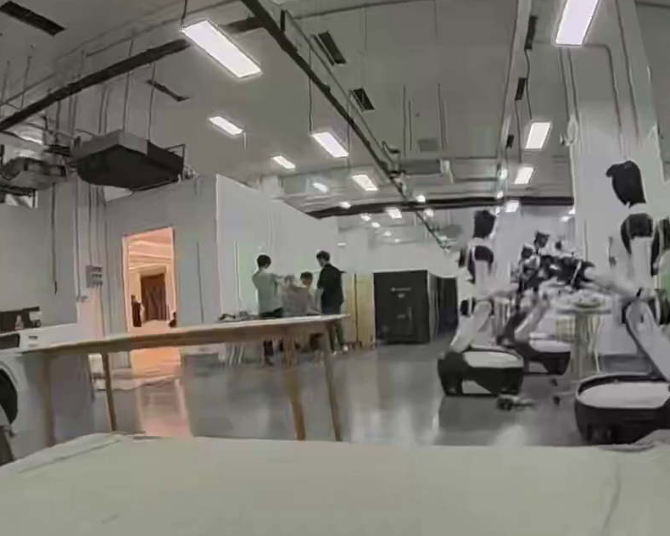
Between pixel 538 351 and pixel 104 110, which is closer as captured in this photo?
pixel 538 351

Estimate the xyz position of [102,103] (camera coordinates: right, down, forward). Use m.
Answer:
(-4.070, -3.109, 7.829)

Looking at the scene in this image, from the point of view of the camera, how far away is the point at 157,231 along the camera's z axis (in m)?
7.941

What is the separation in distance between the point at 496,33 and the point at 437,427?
21.120ft

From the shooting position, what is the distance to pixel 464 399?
12.026ft

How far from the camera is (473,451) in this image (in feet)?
3.139

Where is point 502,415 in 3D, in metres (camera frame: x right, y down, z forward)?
(1.145, 0.981, 3.027)

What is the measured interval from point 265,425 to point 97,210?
6364 millimetres

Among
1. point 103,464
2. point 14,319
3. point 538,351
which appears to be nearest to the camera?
point 103,464

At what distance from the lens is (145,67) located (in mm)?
7757

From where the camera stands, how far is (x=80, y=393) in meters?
2.804

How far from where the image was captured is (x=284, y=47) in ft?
16.333

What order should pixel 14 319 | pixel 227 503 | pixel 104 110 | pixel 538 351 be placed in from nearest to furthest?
pixel 227 503 → pixel 538 351 → pixel 14 319 → pixel 104 110

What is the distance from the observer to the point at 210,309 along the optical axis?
751.8 cm

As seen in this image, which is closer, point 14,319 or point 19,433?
point 19,433

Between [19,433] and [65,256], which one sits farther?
[65,256]

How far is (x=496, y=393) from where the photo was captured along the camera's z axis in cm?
356.2

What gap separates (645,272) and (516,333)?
110.94 inches

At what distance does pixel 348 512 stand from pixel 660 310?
2270 millimetres

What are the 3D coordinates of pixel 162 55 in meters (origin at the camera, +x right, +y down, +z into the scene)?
(-1.885, -2.403, 4.901)

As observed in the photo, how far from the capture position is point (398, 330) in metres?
8.378

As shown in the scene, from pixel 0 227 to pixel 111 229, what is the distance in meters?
2.003

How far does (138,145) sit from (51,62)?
2.288 metres
